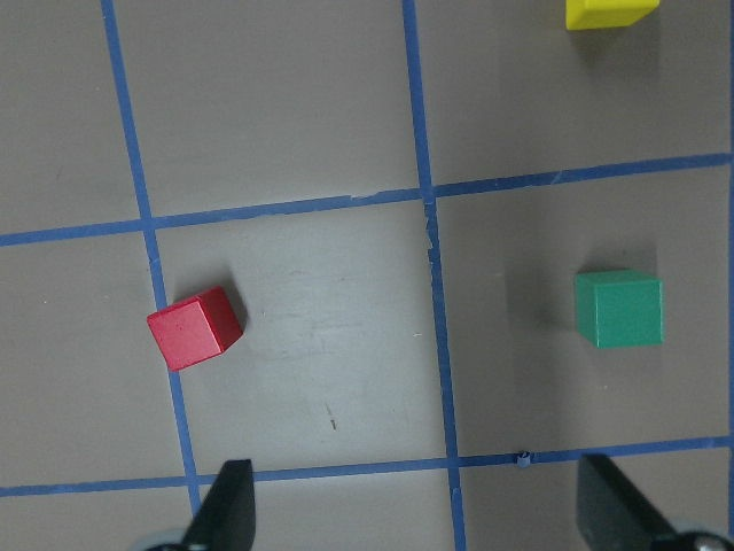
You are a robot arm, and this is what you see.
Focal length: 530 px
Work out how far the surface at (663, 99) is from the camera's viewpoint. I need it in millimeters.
Maybe 410 millimeters.

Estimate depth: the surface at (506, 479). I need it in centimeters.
I'd estimate 47.2 centimeters.

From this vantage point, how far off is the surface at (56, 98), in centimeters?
Its depth is about 44.1 centimeters.

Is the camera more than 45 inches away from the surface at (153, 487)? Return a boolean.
false

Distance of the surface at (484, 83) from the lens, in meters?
I'd estimate 0.417 meters.

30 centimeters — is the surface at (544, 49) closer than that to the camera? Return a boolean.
false

